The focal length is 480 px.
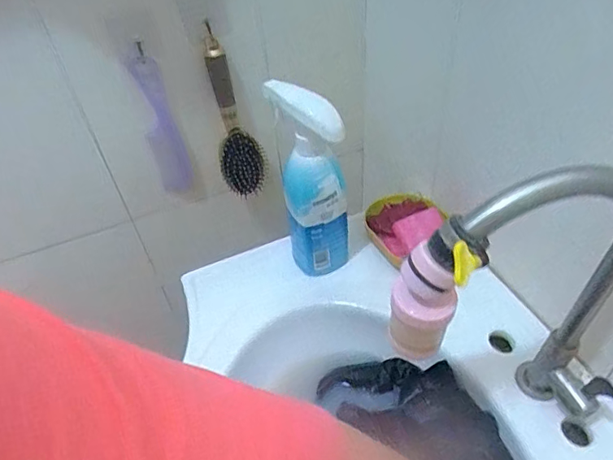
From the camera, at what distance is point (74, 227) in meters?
0.716

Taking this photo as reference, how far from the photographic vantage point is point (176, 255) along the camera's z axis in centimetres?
81.4

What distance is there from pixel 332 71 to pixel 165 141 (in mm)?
272

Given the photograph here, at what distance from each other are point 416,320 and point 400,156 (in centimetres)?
56.5

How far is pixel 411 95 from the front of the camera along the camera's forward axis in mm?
776

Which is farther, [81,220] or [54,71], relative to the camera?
[81,220]

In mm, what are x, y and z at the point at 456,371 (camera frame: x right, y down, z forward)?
(158, 149, 508)

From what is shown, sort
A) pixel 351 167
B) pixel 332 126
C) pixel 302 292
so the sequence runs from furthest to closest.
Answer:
pixel 351 167 > pixel 302 292 > pixel 332 126

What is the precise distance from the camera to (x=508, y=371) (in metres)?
0.498

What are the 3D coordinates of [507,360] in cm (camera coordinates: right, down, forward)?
(21.0, 13.6, 50.4)

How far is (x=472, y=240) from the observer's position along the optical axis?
0.291 metres

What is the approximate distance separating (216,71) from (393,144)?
343mm

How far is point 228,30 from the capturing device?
24.86 inches

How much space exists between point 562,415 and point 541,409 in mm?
18

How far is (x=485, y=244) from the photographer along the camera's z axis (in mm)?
292

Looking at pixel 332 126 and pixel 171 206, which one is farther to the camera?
pixel 171 206

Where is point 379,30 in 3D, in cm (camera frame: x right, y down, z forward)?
(10.5, -28.7, 69.4)

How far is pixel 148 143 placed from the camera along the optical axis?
0.685 m

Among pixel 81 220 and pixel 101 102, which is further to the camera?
pixel 81 220

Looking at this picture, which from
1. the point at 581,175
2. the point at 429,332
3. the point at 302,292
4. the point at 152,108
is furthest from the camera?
the point at 152,108

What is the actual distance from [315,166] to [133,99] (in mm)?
276

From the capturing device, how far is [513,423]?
47.0 cm

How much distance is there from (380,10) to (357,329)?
0.433 meters
